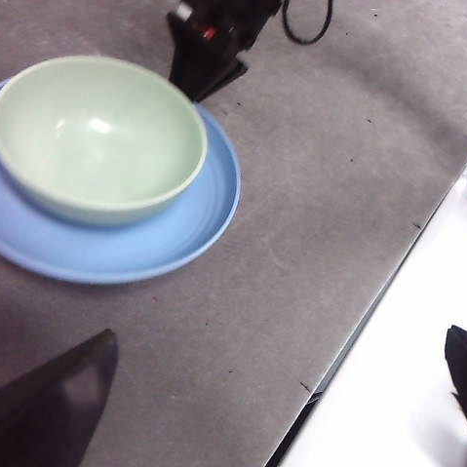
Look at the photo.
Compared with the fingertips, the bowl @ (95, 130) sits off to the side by 0.157 metres left.
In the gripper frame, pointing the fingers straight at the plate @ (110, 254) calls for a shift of 0.137 metres left and 0.068 metres down.
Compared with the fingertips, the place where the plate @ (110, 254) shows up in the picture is higher.
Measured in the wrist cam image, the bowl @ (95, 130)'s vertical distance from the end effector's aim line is 0.022 metres up.
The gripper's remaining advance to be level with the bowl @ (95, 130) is 0.270 metres.
